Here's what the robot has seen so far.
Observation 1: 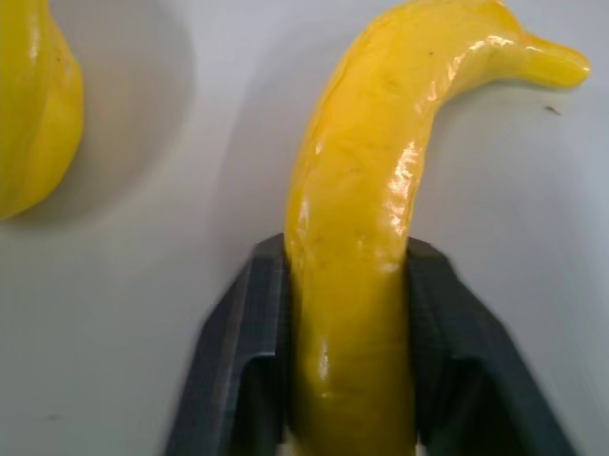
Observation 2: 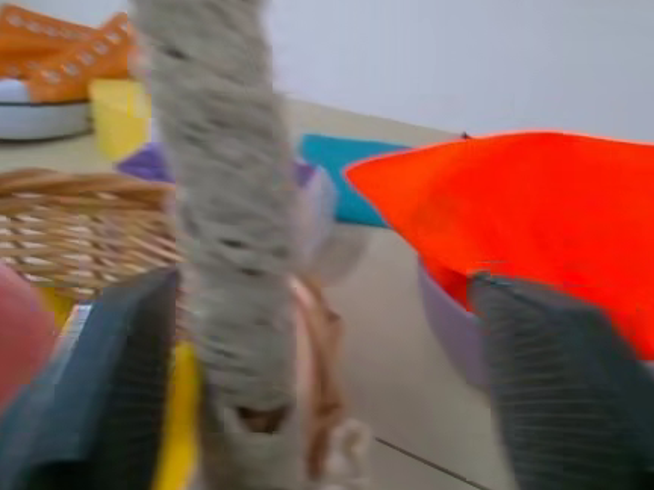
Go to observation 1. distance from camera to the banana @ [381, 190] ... 7 cm
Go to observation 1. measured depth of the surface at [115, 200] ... 11 cm
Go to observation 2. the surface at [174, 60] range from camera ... 6 cm
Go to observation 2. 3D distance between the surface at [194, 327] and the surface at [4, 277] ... 9 cm
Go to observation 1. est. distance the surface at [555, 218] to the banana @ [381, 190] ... 7 cm
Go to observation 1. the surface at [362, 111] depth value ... 8 cm
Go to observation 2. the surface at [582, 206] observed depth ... 24 cm
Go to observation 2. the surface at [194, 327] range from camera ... 7 cm
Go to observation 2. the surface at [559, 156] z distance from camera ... 24 cm
